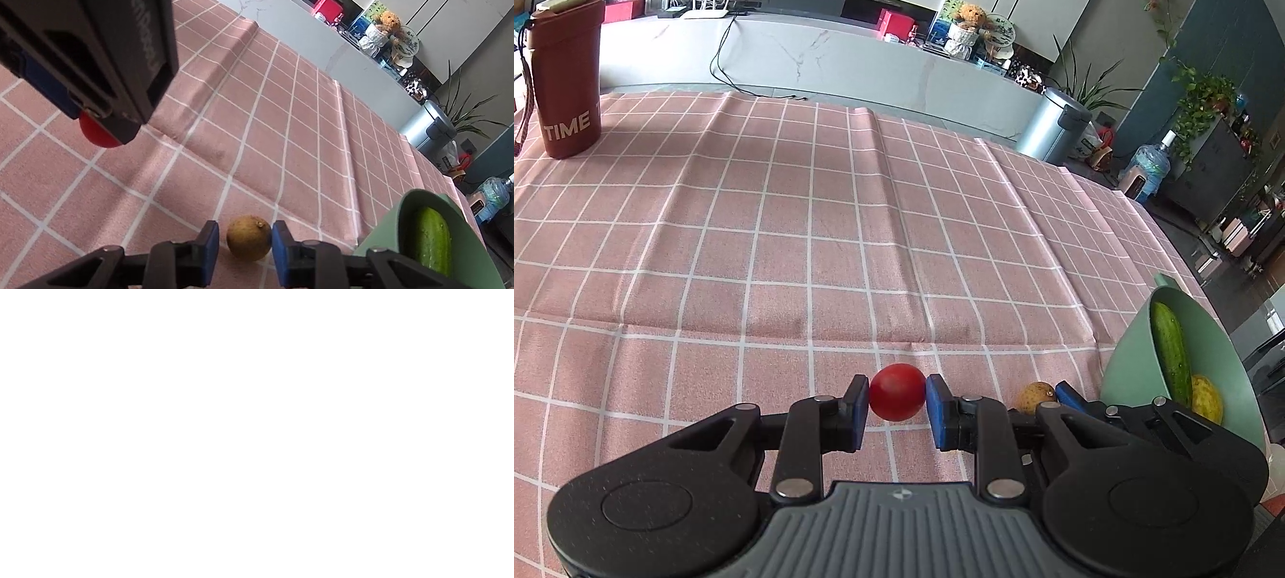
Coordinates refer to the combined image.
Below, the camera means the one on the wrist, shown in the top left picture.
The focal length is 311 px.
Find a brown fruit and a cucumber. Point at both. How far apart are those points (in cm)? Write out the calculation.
Brown fruit: at (249, 237), depth: about 15.3 cm
Cucumber: at (431, 240), depth: about 16.0 cm
Offset across the image: about 11.1 cm
Depth offset = 16.0 - 15.3 = 0.7 cm
Total distance = sqrt(offset across the image^2 + depth offset^2) = sqrt(11.1^2 + 0.7^2) = 11.1 cm
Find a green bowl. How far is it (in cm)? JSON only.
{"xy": [470, 240], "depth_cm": 19.4}
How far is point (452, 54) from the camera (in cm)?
159.6
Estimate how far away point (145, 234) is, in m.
0.14
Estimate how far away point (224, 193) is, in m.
0.20
